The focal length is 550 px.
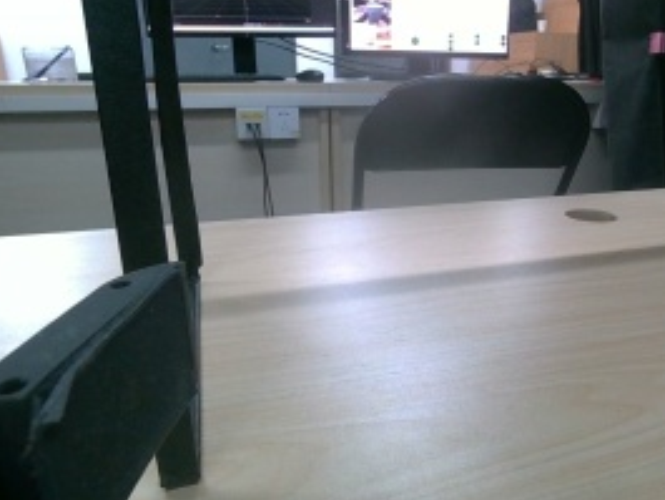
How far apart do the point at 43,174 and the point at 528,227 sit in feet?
4.260

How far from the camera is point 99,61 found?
14.6 centimetres

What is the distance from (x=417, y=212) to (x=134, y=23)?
41.9 centimetres

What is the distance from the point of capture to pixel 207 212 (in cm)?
153.2

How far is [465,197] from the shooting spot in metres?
1.604

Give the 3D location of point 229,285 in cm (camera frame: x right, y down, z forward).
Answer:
(-6.7, 2.3, 37.1)

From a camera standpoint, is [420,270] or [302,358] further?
[420,270]

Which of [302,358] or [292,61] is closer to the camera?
[302,358]

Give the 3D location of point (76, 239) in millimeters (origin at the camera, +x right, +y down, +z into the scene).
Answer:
(-216, -9, 489)

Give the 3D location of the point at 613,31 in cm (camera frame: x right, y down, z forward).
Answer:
(76.0, -59.2, 138.8)

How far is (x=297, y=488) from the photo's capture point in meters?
0.189

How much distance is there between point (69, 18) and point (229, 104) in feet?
10.783

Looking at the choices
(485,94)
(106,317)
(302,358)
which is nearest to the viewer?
(106,317)

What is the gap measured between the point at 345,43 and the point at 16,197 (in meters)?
1.040

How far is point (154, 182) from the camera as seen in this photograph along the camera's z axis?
0.157 m

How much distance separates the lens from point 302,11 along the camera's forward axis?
1779mm

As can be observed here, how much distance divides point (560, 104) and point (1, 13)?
4.265 m

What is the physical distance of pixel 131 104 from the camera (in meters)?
0.149

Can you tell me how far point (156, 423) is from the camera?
83 mm

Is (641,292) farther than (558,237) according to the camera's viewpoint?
No

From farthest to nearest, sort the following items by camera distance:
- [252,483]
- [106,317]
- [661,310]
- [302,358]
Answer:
1. [661,310]
2. [302,358]
3. [252,483]
4. [106,317]

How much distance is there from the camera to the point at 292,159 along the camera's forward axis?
1.548m

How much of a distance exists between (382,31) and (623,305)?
1636 millimetres
